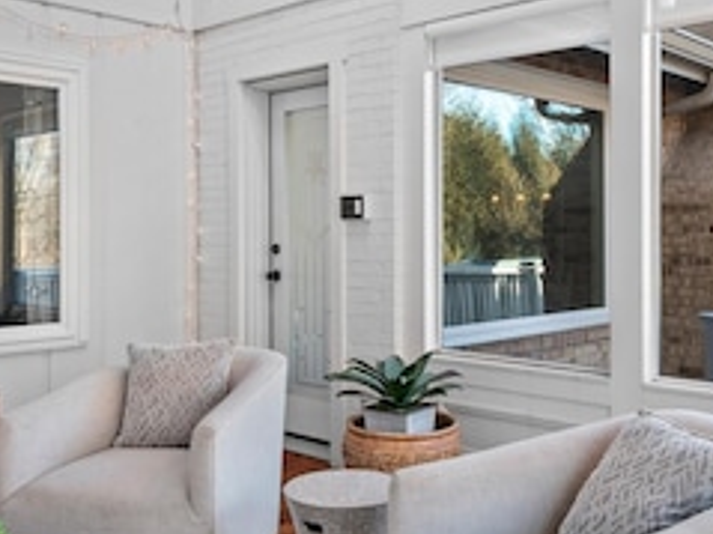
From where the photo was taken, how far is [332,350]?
4690mm

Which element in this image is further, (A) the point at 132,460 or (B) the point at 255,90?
(B) the point at 255,90

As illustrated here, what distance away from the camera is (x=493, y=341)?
4.29m

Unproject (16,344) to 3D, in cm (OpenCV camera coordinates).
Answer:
(-175, 40, 471)

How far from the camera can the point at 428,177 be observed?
4.34 metres

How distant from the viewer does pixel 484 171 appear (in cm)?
429

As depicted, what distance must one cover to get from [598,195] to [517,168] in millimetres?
482

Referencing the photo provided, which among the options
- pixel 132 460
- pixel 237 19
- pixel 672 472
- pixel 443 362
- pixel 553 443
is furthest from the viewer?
pixel 237 19

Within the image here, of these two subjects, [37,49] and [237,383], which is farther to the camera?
[37,49]

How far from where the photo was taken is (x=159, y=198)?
5.31 metres

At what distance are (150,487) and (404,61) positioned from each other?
7.98ft

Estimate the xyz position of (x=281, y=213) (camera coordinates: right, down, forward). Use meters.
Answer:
(-0.43, -0.31, 5.23)

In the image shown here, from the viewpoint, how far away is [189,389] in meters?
3.29

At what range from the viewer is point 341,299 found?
4.64 meters

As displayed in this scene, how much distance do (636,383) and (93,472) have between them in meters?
2.08

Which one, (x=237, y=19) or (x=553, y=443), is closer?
(x=553, y=443)

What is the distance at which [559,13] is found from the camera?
3.87m

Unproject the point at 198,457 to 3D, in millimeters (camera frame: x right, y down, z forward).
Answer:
(-484, 589, 2785)

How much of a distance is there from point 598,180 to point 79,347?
2.90 metres

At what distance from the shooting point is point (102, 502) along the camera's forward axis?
111 inches

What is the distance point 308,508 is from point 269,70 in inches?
119

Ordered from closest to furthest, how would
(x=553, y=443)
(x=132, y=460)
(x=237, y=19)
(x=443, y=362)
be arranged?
(x=553, y=443) < (x=132, y=460) < (x=443, y=362) < (x=237, y=19)

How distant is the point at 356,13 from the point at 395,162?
0.81m
